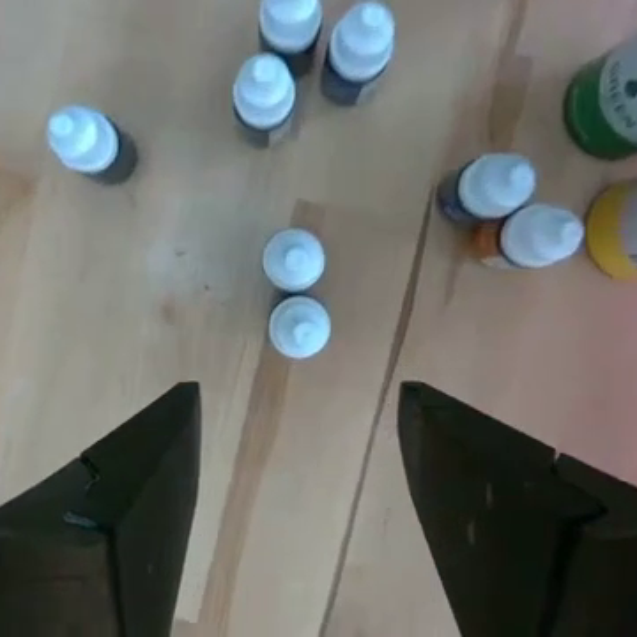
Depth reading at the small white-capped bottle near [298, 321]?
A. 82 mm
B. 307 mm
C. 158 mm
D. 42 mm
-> C
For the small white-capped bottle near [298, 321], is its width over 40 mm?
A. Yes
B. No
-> B
